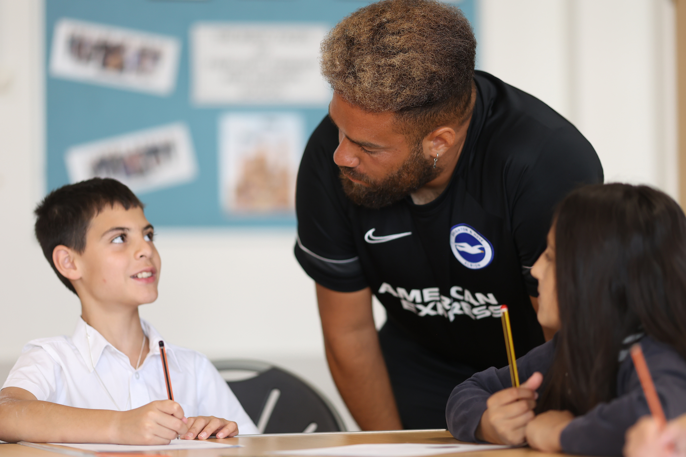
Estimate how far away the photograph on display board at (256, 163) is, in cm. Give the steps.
Edges: (261, 112), (261, 215)
Actual size ≈ 23.9 cm
Apparent size = 215 − 112 = 103 px
Focal length ≈ 1550 px
Distance from the camera = focal length × actual size / apparent size = 1550 × 23.9 / 103 = 359.7 cm
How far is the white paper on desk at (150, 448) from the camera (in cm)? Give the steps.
Edges: (49, 443), (239, 446)
Actual size ≈ 27.7 cm
Apparent size = √((239 − 49)² + (446 − 443)²) = 190 px
Distance from the camera = focal length × actual size / apparent size = 1550 × 27.7 / 190 = 226.0 cm
